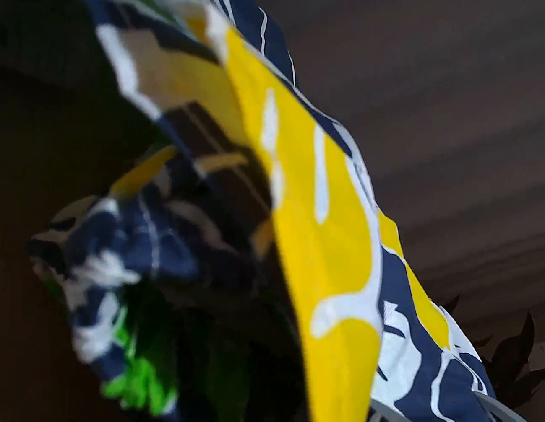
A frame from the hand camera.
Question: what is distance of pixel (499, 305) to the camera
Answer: roughly 123.7 centimeters

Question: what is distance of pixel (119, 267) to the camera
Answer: roughly 6.8 centimeters

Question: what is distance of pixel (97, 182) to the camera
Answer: roughly 13.0 centimeters

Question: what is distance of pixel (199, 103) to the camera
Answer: roughly 7.0 centimeters

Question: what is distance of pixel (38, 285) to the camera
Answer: roughly 10.2 centimeters

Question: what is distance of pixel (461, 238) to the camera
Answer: roughly 104.3 centimeters

